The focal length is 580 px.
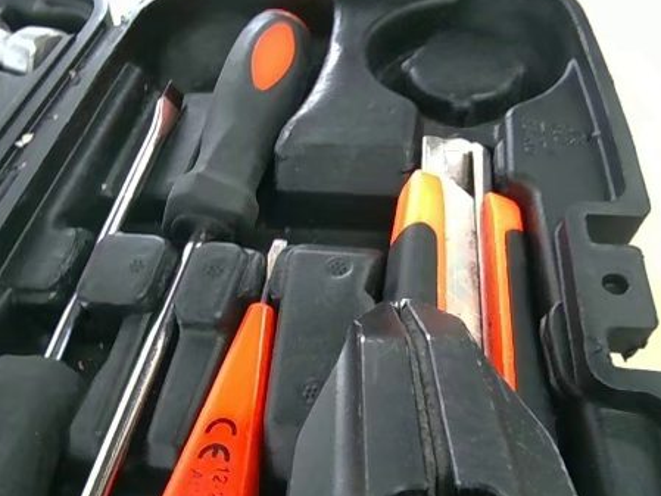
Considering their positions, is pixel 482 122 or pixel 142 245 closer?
pixel 142 245

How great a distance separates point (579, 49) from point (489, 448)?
0.135 metres

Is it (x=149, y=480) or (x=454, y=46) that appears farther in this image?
(x=454, y=46)

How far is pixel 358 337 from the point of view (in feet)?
0.270

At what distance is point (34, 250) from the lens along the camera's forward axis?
0.138 metres

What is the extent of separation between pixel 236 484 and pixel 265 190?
0.078m

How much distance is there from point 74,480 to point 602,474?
0.314 feet

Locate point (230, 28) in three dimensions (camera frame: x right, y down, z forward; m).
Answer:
(-0.034, -0.074, 0.204)

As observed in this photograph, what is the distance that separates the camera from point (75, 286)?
0.445 feet

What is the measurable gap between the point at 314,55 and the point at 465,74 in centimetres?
4.7

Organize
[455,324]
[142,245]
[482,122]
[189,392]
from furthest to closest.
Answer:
[482,122] > [142,245] > [189,392] > [455,324]

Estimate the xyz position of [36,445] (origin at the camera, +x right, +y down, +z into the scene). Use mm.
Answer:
(-55, 37, 107)

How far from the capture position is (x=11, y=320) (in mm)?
129

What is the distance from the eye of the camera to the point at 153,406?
11.5cm

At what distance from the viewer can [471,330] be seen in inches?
4.57

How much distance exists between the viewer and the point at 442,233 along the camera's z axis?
12.7 centimetres

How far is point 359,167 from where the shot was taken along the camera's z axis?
148 millimetres

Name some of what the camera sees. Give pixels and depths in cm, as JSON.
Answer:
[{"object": "knife", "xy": [457, 231], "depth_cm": 13.3}]
